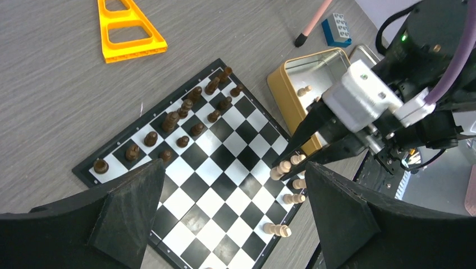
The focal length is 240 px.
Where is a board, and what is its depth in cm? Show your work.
Position in the image: (222, 195)
Edge pixels: (145, 113), (269, 253)
Apparent span = sqrt((269 - 145)^2 + (253 - 113)^2) = 187 px
True span: about 28.3 cm
Depth = focal length * true span / apparent span = 240 * 28.3 / 187 = 36.3 cm
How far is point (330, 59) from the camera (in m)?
0.552
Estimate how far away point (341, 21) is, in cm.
56.6
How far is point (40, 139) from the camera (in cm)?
30.2
